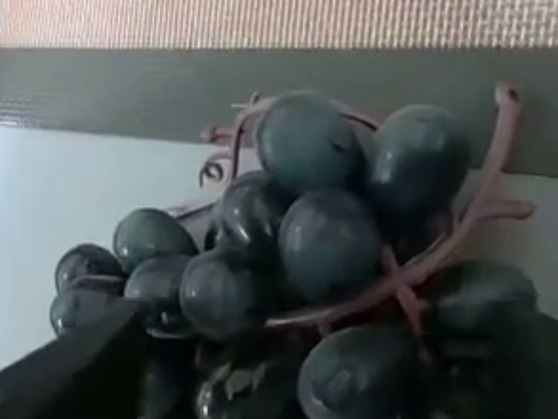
> Tell me how far it is between the dark grapes at pixel (305, 315) and pixel (155, 19). Roughly is fine.
Somewhere around 10 centimeters.
> Range to pixel (507, 376)? Roughly is fine.
I'd estimate 10 centimeters.
> What is the distance between pixel (168, 193) and pixel (507, 376), measured point to point? Roughly is fine.
It's about 10 centimeters.
> Say which is more distant from the camera: the dark grapes at pixel (305, 315) or pixel (155, 19).
pixel (155, 19)
